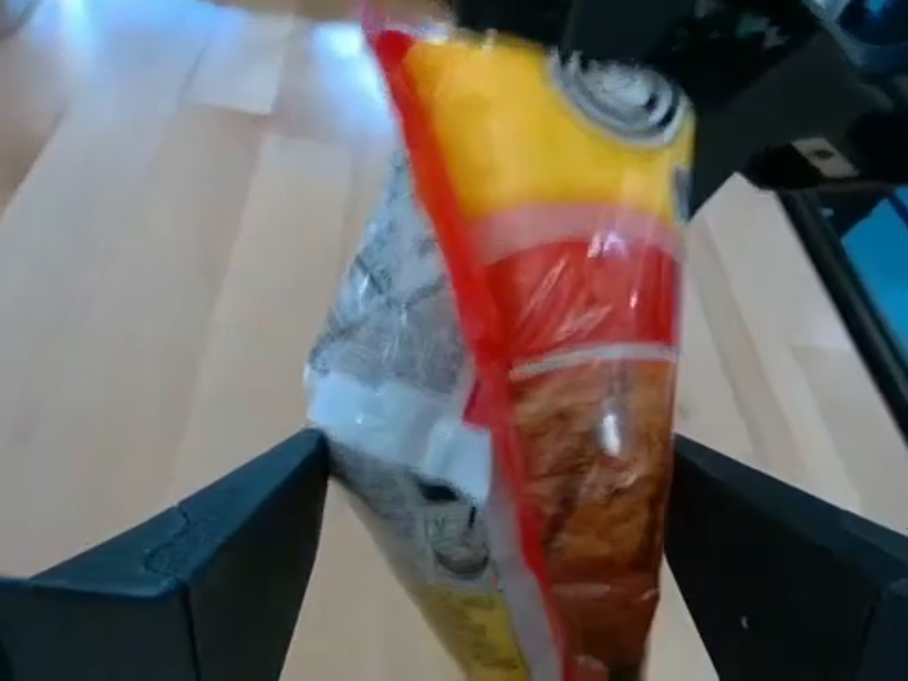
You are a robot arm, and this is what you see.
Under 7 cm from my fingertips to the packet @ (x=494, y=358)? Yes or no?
Yes.
